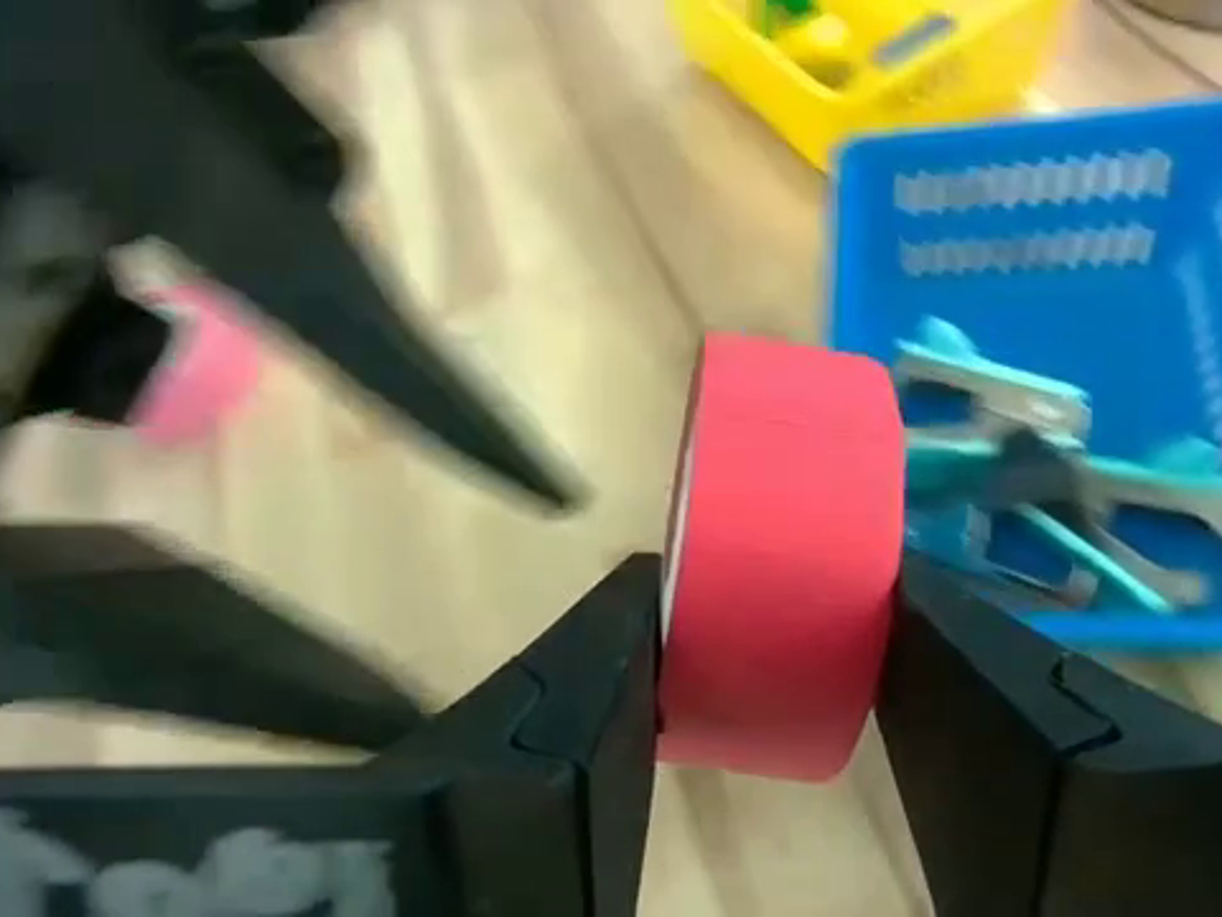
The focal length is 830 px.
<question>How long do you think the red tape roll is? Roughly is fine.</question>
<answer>54 mm</answer>
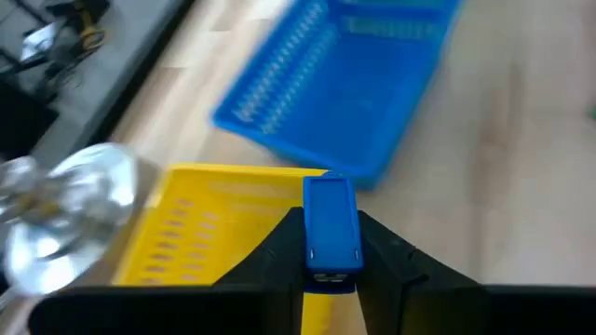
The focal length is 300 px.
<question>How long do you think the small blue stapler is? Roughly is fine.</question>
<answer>37 mm</answer>
